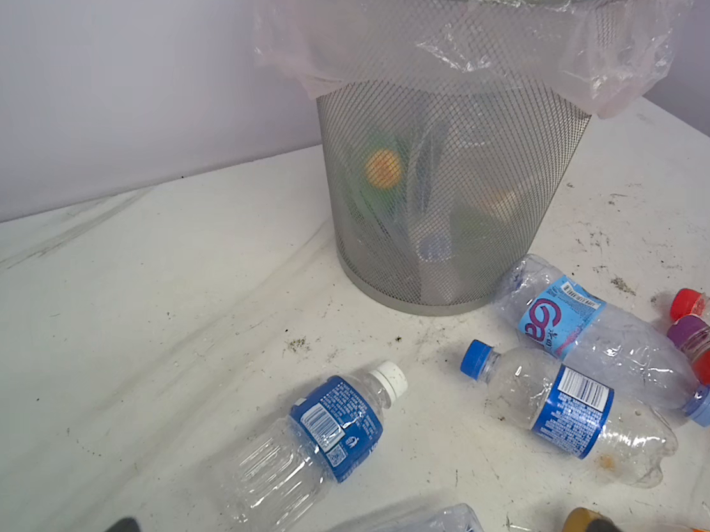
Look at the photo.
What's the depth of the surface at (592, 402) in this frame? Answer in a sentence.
From where the picture was taken, the surface at (592, 402) is about 12.3 in away.

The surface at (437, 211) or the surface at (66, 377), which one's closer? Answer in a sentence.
Between the surface at (66, 377) and the surface at (437, 211), the one that comes first in depth is the surface at (437, 211).

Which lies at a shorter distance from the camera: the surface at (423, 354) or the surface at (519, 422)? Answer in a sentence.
Comparing the surface at (423, 354) and the surface at (519, 422), the smaller distance from the camera belongs to the surface at (519, 422).

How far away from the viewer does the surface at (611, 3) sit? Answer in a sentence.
Along the camera's viewing axis, the surface at (611, 3) is 9.4 in out.

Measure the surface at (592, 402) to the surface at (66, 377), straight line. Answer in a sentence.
The vector from the surface at (592, 402) to the surface at (66, 377) has a length of 17.9 in.

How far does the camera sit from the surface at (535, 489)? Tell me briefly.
The depth of the surface at (535, 489) is 12.8 in.

